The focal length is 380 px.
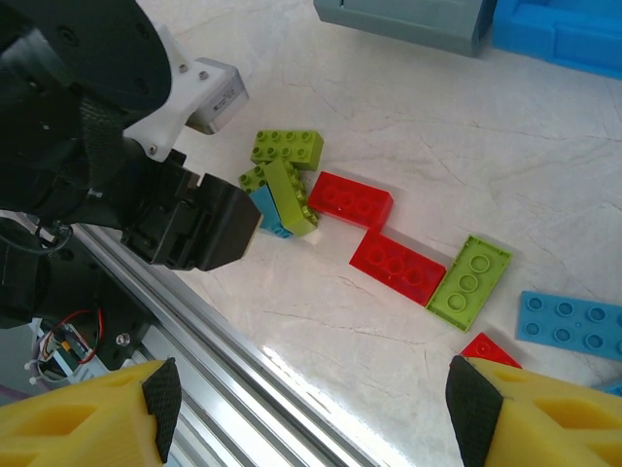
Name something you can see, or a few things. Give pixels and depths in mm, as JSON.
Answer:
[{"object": "lime plate", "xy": [470, 282], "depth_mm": 269}, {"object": "light blue plate", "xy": [570, 324], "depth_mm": 231}]

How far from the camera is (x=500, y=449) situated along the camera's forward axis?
70mm

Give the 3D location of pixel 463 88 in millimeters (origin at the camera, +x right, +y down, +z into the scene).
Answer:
(131, -123, 318)

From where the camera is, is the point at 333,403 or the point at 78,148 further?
the point at 333,403

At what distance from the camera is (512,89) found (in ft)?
0.987

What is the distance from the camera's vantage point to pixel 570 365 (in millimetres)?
241

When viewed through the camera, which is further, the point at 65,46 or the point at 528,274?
the point at 528,274

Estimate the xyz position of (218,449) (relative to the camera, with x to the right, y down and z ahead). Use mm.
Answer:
(-75, 182, 322)

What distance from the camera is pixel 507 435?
0.067 metres

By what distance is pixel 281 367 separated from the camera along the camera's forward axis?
1.047 feet

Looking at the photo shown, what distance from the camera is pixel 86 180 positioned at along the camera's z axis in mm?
171

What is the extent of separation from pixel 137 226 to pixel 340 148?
0.195 m

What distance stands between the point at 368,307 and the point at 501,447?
0.234 meters

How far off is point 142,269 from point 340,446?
0.270m

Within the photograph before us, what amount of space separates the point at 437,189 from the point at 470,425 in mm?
247

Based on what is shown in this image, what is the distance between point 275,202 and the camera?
32.8 cm

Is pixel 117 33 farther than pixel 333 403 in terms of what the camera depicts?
No

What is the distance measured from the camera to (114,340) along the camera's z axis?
38.8 centimetres
